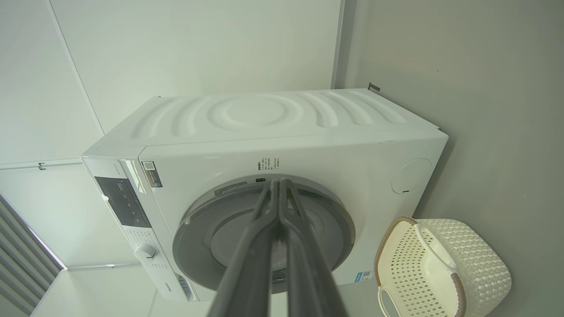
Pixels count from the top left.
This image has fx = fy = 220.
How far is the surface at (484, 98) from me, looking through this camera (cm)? 35.7
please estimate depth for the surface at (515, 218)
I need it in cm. 32.5
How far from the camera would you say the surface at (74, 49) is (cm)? 74.4
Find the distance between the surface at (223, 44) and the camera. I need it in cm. 82.8
